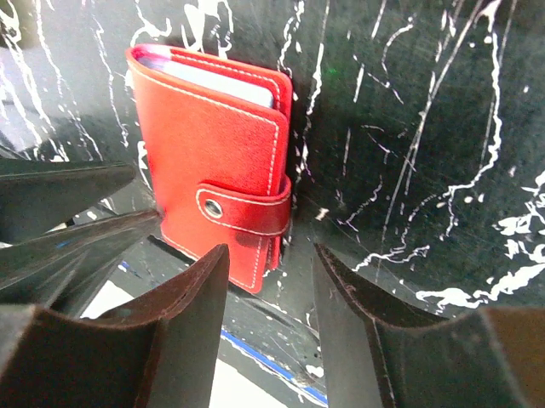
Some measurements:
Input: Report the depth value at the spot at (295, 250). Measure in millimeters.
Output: 171 mm
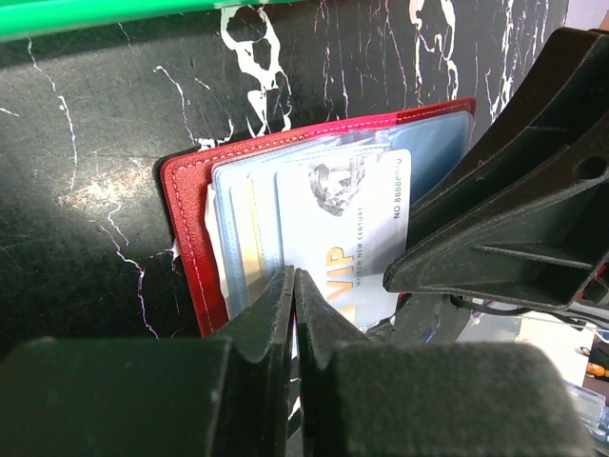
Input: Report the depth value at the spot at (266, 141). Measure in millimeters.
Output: 133 mm
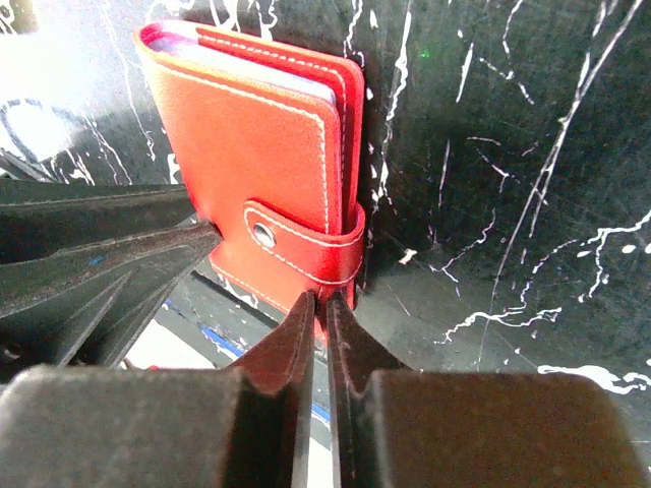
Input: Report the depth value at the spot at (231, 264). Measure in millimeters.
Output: 174 mm
